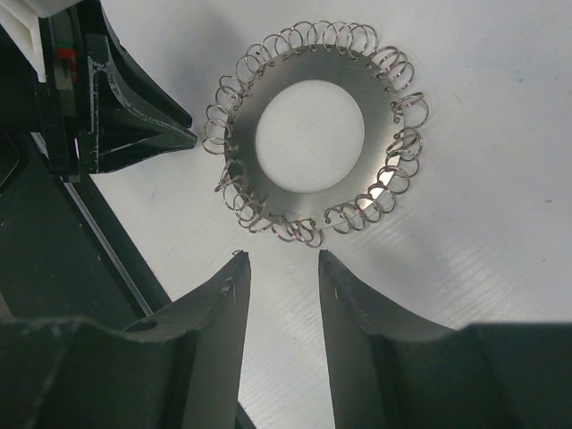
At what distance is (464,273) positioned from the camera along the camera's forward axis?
0.223 m

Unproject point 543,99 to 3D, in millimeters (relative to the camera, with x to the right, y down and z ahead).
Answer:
(158, -74, 213)

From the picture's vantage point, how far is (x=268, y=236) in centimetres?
27.0

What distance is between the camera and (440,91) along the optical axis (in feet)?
0.763

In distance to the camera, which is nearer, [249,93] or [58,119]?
[58,119]

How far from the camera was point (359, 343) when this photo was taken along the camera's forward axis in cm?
7.0

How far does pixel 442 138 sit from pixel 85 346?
0.791 feet

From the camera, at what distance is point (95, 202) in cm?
33.3

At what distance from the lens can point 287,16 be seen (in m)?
0.273

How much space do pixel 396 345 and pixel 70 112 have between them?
0.699 feet

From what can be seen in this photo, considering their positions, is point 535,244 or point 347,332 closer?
point 347,332

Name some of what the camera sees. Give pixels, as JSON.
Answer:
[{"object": "keyring", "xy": [380, 134]}]

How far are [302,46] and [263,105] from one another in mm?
54

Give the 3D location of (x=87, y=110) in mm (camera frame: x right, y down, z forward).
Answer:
(-113, -61, 195)

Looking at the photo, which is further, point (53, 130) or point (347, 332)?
point (53, 130)

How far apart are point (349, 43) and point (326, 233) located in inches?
5.55

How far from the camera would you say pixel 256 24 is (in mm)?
282

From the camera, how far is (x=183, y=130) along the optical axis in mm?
261
